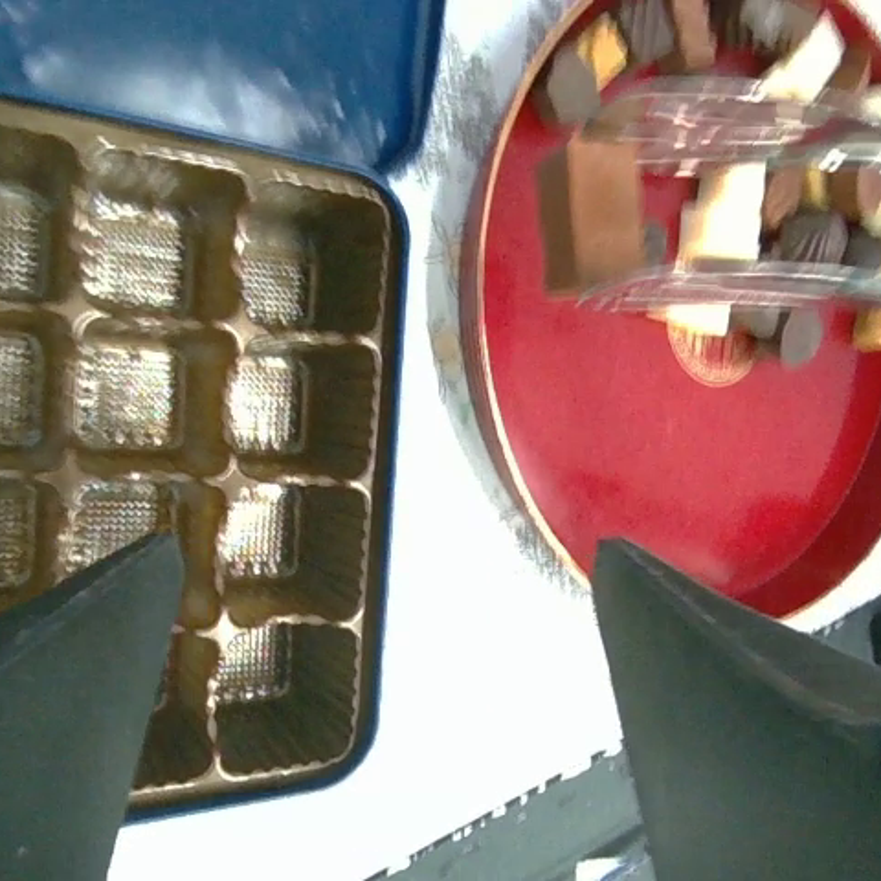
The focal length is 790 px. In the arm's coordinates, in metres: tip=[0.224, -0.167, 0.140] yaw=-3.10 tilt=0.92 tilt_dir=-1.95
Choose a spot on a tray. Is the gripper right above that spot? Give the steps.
Tray: at (8, 344)
Where the gripper would land: (246, 498)
Error right in the picture ≈ -0.060 m
Error up in the picture ≈ 0.046 m
Picture right, in the arm's axes = (cos(yaw), sin(yaw)) = (cos(-3.10), sin(-3.10)) = (-0.999, -0.042)
Picture up, in the arm's axes = (-sin(yaw), cos(yaw)) = (0.042, -0.999)
Move = error right · picture right + error up · picture up = -0.060 · (-0.999, -0.042) + 0.046 · (0.042, -0.999) = (0.062, -0.043) m
Goal = tip + move = (0.224, -0.167) + (0.062, -0.043) = (0.286, -0.210) m
Length of the move = √(0.062² + (-0.043)²) = 0.075 m
Lined up (within 0.02 m)? 0.075 ≥ 0.02, so no
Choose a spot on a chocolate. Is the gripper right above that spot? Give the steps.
Chocolate: at (814, 234)
Where the gripper would land: (246, 498)
Error right in the picture ≈ 0.266 m
Error up in the picture ≈ 0.104 m
Picture right, in the arm's axes = (cos(yaw), sin(yaw)) = (cos(-3.10), sin(-3.10)) = (-0.999, -0.042)
Picture up, in the arm's axes = (-sin(yaw), cos(yaw)) = (0.042, -0.999)
Move = error right · picture right + error up · picture up = 0.266 · (-0.999, -0.042) + 0.104 · (0.042, -0.999) = (-0.261, -0.115) m
Goal = tip + move = (0.224, -0.167) + (-0.261, -0.115) = (-0.037, -0.282) m
Length of the move = √((-0.261)² + (-0.115)²) = 0.285 m
Lined up (within 0.02 m)? 0.285 ≥ 0.02, so no
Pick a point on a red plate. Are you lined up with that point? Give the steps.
Red plate: at (722, 457)
Where the gripper would land: (246, 498)
Error right in the picture ≈ 0.246 m
Error up in the picture ≈ 0.002 m
Picture right, in the arm's axes = (cos(yaw), sin(yaw)) = (cos(-3.10), sin(-3.10)) = (-0.999, -0.042)
Picture up, in the arm's axes = (-sin(yaw), cos(yaw)) = (0.042, -0.999)
Move = error right · picture right + error up · picture up = 0.246 · (-0.999, -0.042) + 0.002 · (0.042, -0.999) = (-0.246, -0.012) m
Goal = tip + move = (0.224, -0.167) + (-0.246, -0.012) = (-0.022, -0.179) m
Length of the move = √((-0.246)² + (-0.012)²) = 0.246 m
Lined up (within 0.02 m)? 0.246 ≥ 0.02, so no
